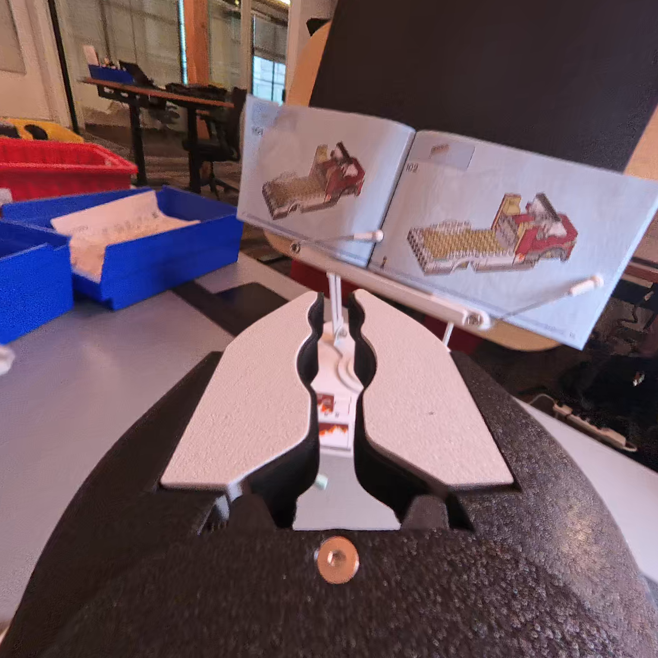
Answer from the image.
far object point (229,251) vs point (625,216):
point (229,251)
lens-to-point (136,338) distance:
18 inches
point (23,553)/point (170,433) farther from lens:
point (23,553)
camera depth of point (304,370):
4 inches
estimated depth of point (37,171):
24 inches
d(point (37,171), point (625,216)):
32 inches
